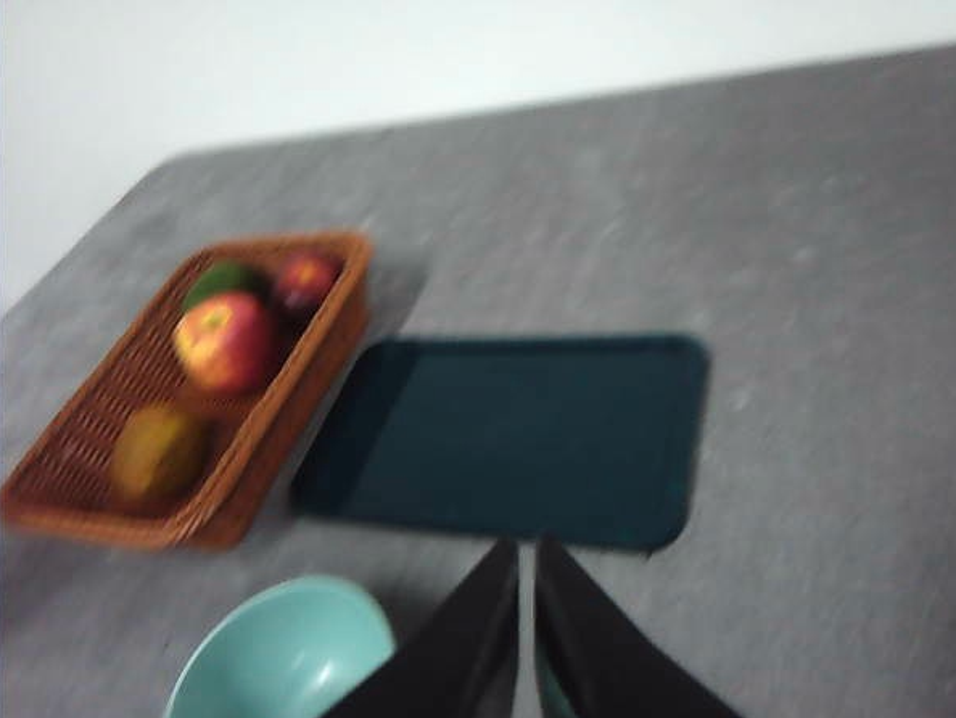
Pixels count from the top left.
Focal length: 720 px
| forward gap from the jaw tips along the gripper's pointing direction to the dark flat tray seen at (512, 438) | 32 cm |
